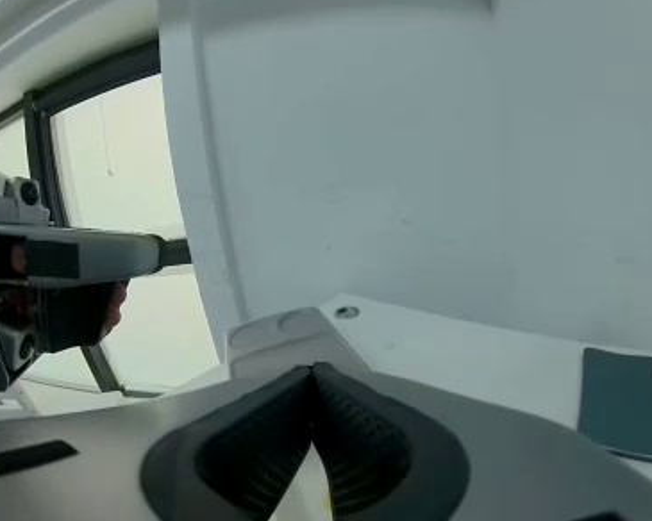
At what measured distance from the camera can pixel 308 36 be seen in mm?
612

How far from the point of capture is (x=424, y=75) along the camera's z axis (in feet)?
2.158

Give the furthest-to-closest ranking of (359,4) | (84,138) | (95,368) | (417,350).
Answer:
(95,368), (84,138), (359,4), (417,350)

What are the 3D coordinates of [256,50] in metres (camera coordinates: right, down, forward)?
(-0.198, -0.590, 0.617)

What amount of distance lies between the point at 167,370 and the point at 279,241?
1.056 m

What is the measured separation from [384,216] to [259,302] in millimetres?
470

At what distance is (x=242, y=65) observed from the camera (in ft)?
2.057

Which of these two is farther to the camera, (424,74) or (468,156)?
(468,156)

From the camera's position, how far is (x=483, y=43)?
622mm

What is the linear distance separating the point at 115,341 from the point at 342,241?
1.335 m

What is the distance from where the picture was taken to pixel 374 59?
64.1 centimetres

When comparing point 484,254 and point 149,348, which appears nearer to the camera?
point 484,254

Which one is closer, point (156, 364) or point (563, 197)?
point (563, 197)

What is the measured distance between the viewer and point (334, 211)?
0.770 meters

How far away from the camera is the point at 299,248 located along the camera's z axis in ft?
2.619

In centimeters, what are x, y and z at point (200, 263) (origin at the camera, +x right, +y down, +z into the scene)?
(-37.0, 1.3, 75.7)

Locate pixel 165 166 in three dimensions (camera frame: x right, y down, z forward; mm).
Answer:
(-663, -374, 965)

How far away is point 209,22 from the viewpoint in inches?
22.63

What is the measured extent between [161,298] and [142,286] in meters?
0.113

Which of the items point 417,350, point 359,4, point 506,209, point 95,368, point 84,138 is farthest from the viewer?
point 95,368

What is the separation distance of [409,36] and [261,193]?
0.649 metres

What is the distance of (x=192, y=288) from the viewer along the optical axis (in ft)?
3.656

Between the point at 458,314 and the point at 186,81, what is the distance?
1129 millimetres
